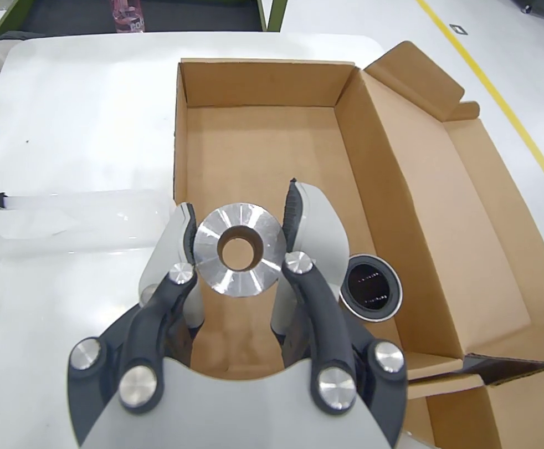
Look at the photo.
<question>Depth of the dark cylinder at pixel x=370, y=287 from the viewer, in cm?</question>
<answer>About 21.9 centimetres</answer>
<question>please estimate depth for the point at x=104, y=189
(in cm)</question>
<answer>About 27.5 centimetres</answer>
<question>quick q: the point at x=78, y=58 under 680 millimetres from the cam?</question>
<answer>Yes</answer>
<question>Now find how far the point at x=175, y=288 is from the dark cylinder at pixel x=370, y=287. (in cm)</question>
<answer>About 17.6 centimetres</answer>
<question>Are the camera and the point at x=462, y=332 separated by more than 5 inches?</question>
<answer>Yes</answer>
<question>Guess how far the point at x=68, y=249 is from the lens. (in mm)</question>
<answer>About 240 millimetres</answer>
